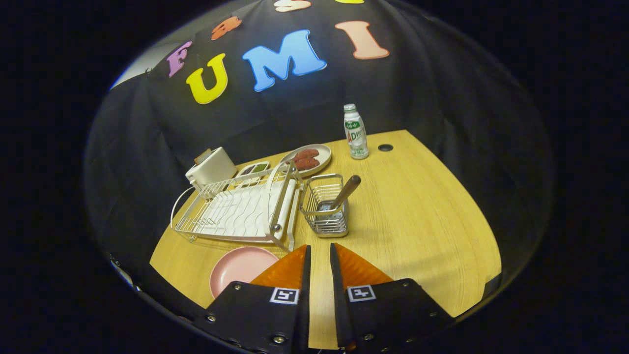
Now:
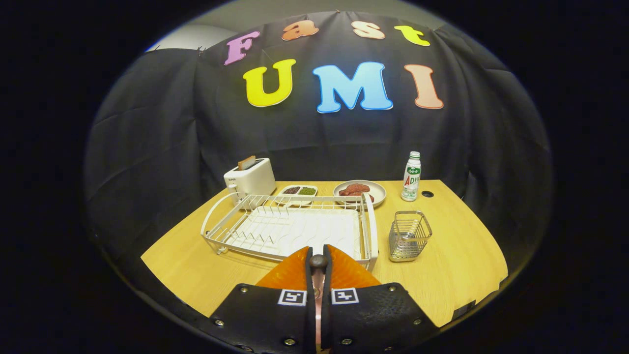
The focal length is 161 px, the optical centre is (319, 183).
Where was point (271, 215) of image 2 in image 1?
[226, 199]
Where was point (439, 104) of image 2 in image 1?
[383, 52]
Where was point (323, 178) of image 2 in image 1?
[277, 151]
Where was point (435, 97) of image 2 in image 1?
[377, 46]
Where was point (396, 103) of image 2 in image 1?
[331, 62]
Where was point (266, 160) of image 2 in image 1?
[218, 150]
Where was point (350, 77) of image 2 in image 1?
[277, 51]
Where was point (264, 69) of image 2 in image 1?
[201, 69]
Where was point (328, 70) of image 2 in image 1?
[255, 52]
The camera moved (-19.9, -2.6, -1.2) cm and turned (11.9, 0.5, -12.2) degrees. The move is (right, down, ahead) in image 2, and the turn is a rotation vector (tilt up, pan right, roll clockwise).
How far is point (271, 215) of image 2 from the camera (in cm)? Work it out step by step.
Same point in image 1: (226, 199)
Lens distortion: too large to triangulate
Depth by eye: about 51.4 cm
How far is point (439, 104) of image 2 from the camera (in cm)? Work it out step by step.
Same point in image 1: (383, 52)
Lens distortion: too large to triangulate
Depth by eye: about 52.7 cm
